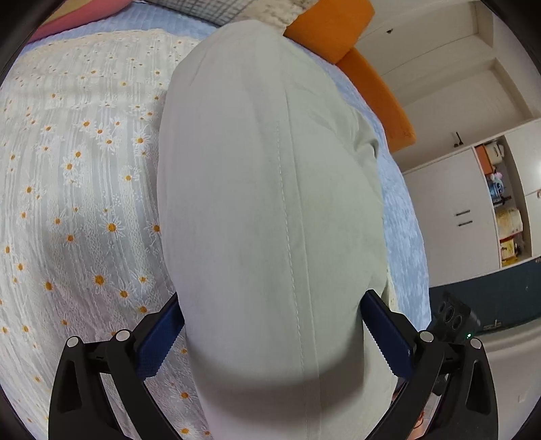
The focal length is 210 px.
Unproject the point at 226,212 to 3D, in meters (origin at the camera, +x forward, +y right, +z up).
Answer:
(0.081, -0.018, 0.009)

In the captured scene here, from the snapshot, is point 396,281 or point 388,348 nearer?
point 388,348

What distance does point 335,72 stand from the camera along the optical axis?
0.575 meters

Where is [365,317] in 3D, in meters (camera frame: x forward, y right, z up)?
(0.100, 0.051, -0.046)

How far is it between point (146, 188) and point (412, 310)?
53.0cm

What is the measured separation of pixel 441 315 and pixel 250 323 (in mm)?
281

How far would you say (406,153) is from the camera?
156.0cm

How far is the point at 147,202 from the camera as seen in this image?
12.8 cm

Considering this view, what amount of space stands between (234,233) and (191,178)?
33 mm

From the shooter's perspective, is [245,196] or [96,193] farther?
[96,193]

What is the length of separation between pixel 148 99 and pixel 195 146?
0.138m

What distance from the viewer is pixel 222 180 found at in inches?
3.27

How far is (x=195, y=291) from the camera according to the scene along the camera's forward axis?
82 mm

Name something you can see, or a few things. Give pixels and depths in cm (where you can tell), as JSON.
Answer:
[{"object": "large pale green garment", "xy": [270, 202], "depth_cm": 8.3}, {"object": "orange headboard", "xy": [338, 30]}, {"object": "white daisy-print cover", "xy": [68, 202]}]

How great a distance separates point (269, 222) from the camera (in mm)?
82

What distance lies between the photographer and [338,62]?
0.606m

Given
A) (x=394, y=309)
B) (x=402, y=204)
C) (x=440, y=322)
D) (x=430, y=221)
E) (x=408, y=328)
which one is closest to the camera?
(x=408, y=328)

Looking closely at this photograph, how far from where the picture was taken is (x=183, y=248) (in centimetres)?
8.6
